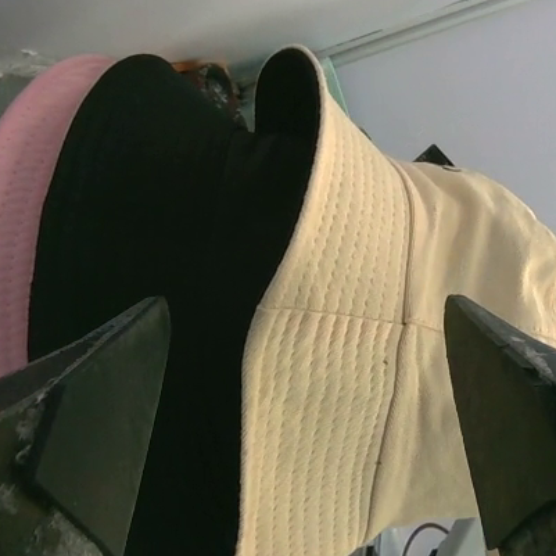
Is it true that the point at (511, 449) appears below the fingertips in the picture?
yes
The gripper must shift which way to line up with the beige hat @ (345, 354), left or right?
right
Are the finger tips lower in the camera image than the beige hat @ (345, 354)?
no
